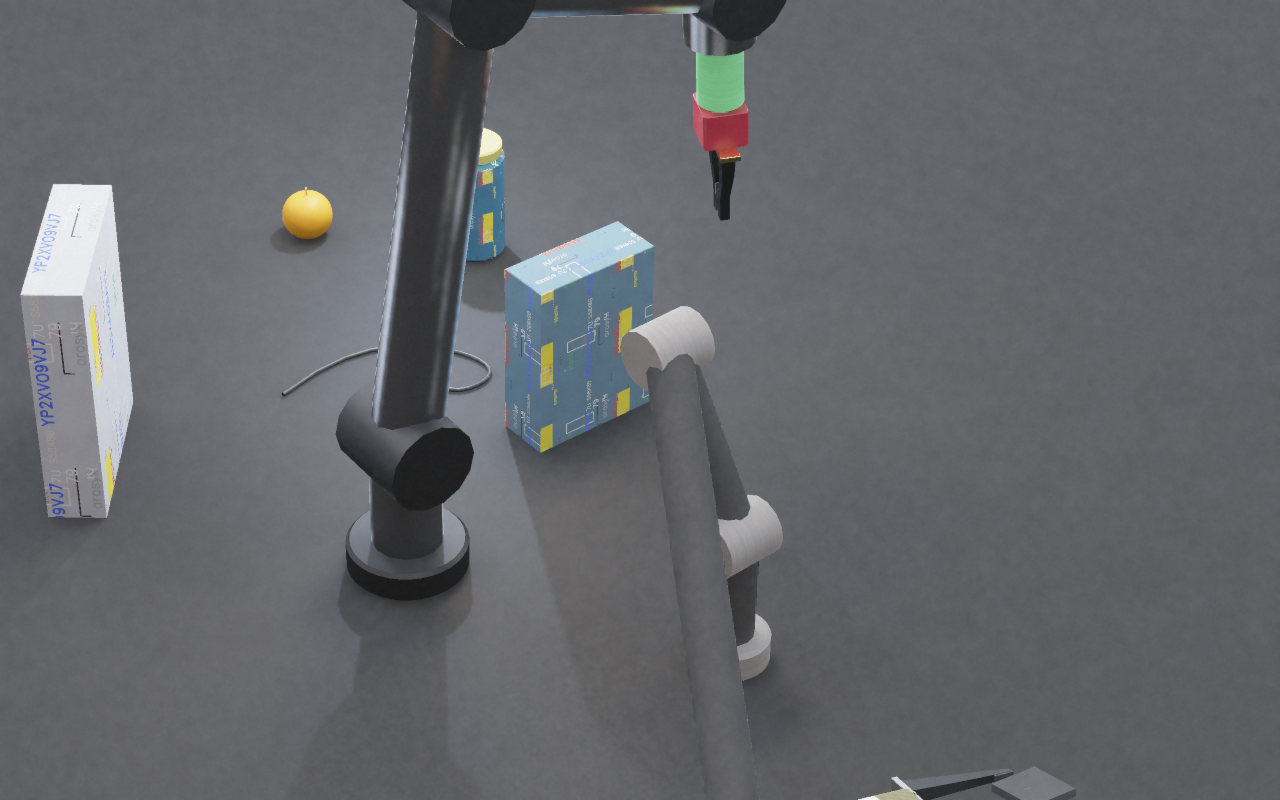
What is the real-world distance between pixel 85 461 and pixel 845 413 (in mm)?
832

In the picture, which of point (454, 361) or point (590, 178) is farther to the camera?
point (590, 178)

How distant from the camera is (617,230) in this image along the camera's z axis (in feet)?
10.069

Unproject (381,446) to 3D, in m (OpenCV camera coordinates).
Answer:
(-0.253, 0.046, 2.794)

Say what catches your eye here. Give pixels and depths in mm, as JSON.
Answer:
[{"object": "box", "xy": [78, 350], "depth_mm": 2853}]

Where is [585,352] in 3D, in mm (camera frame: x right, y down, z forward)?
(-58, -51, 3057)

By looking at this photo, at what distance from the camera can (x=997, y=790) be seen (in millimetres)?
2534

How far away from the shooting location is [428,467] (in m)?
2.803

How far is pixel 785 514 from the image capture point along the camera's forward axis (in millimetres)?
3014

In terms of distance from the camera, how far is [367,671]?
2799 mm

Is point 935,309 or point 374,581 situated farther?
point 935,309

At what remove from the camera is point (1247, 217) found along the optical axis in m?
3.509

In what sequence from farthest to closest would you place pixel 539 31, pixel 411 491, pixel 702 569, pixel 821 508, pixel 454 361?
pixel 539 31 > pixel 454 361 > pixel 821 508 > pixel 411 491 > pixel 702 569

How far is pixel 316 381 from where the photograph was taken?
10.450 feet

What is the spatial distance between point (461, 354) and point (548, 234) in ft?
0.896

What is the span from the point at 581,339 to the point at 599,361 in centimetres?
4.7

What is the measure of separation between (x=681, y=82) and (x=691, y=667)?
1.393m

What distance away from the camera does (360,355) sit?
322.5 cm
